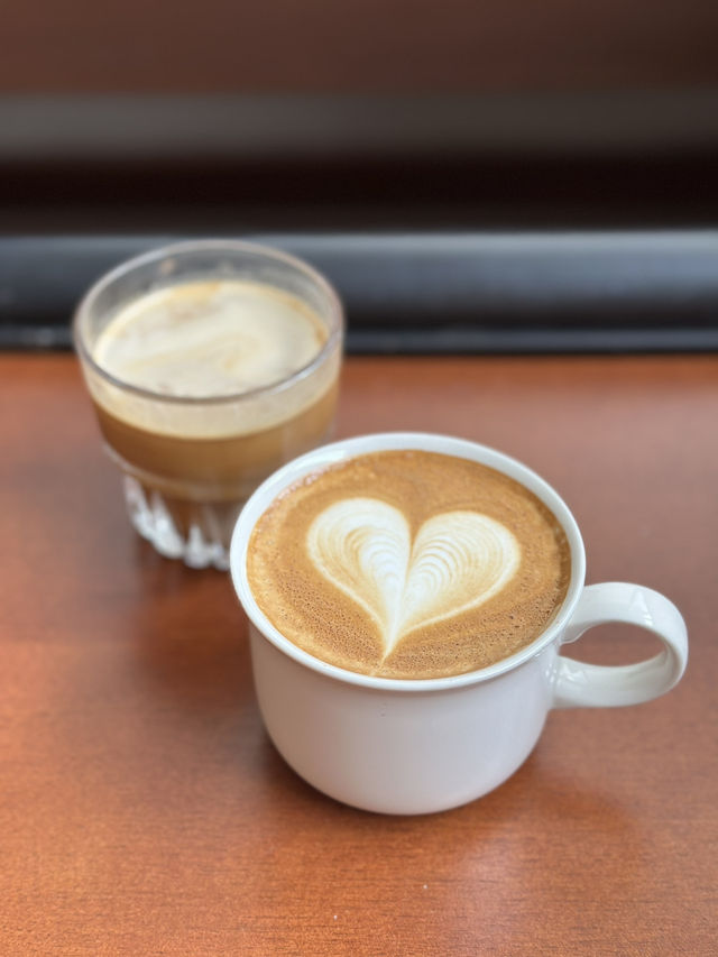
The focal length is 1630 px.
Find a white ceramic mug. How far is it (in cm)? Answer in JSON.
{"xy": [456, 709], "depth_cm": 39.6}
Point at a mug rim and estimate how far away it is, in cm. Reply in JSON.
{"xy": [378, 445], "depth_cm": 46.2}
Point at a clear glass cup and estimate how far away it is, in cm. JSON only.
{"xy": [205, 431], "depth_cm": 47.3}
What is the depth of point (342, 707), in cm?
40.0
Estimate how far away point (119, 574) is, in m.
0.505
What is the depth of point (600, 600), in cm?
40.8
